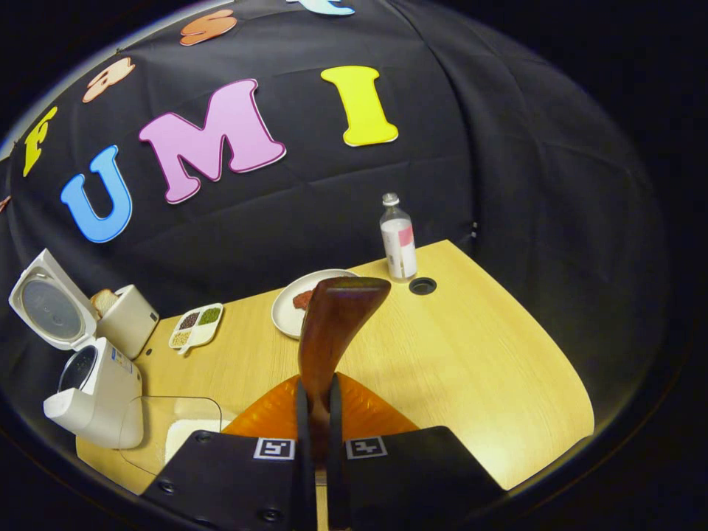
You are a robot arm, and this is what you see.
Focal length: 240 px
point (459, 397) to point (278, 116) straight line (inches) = 27.3
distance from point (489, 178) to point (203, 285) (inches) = 37.8
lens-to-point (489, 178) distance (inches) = 23.7
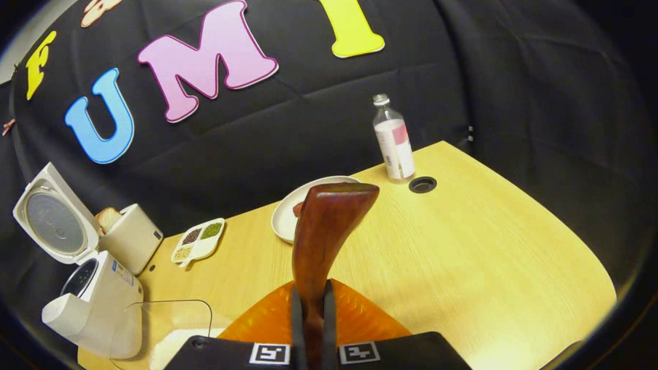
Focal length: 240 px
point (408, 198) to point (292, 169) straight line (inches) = 14.2
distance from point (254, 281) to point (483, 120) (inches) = 31.4
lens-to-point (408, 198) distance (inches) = 15.2
